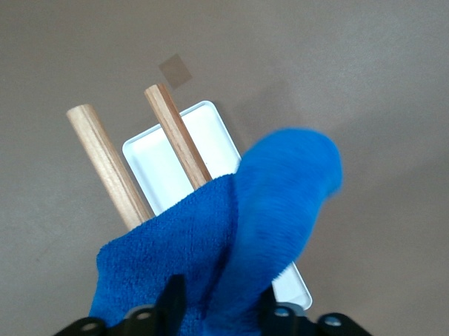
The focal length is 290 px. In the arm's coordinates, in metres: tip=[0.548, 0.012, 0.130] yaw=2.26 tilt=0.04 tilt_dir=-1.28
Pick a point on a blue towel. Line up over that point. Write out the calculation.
Blue towel: pixel (238, 231)
Spot straight below the gripper: (221, 289)
Offset right in the image ≈ 0.011 m
Offset up in the image ≈ 0.037 m
Image right, in the arm's axes = (cos(yaw), sin(yaw)) = (cos(2.26), sin(2.26)) = (-0.636, 0.772)
Image up, in the arm's axes = (-sin(yaw), cos(yaw)) = (-0.772, -0.636)
Move = offset right × image right + offset up × image up = 0.011 × (-0.636, 0.772) + 0.037 × (-0.772, -0.636) = (-0.036, -0.015) m
Goal = tip + move = (0.548, 0.012) + (-0.036, -0.015) = (0.512, -0.003) m
Distance to move = √((-0.036)² + (-0.015)²) = 0.039 m
Lined up to begin with (within 0.02 m)? 0.039 ≥ 0.02, so no
